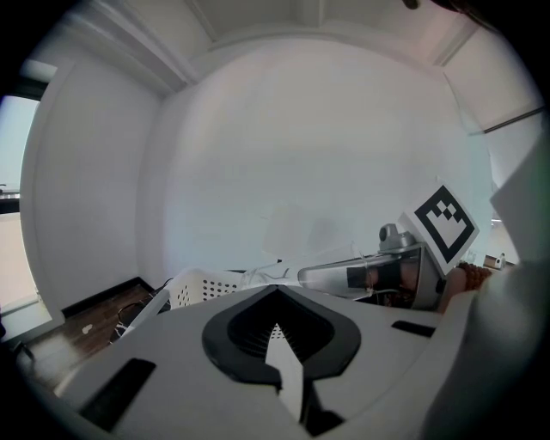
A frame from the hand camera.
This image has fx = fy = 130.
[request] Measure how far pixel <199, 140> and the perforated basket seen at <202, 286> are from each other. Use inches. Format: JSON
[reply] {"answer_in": 34.0}
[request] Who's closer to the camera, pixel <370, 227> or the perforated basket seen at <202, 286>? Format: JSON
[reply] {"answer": "perforated basket seen at <202, 286>"}
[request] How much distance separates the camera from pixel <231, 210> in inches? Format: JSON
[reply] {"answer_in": 27.5}
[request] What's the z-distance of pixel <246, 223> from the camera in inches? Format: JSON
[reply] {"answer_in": 27.2}
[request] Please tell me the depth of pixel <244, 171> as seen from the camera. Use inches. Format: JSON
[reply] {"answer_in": 26.1}
